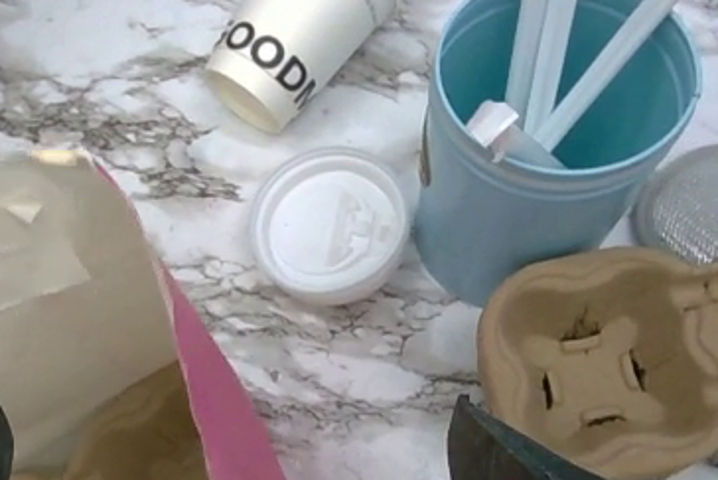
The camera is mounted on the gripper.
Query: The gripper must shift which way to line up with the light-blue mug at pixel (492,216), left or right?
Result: From what I can see, right.
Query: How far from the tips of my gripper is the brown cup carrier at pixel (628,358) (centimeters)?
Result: Something like 30.2 centimeters.
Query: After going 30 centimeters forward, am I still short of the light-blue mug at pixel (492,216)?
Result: no
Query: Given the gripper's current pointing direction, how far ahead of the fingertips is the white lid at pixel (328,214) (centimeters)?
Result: About 26.5 centimeters, forward only.
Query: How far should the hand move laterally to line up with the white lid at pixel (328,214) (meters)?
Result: Should be 0.050 meters to the right.
